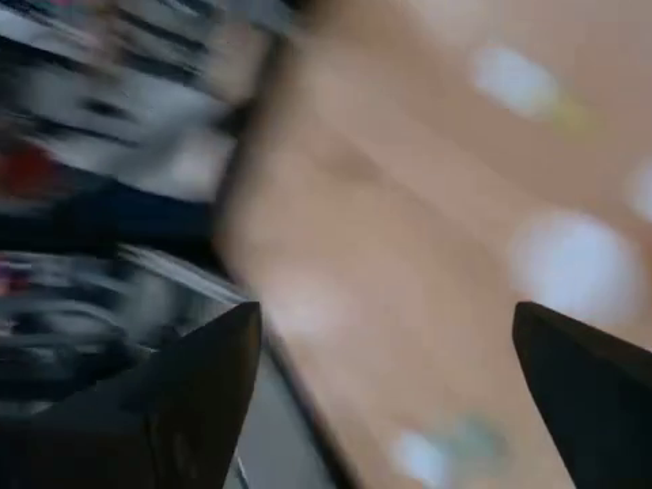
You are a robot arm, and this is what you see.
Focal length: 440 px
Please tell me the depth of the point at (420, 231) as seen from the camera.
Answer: approx. 34.0 cm
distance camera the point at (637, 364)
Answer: approx. 6.8 cm
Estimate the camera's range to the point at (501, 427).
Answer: approx. 27.3 cm
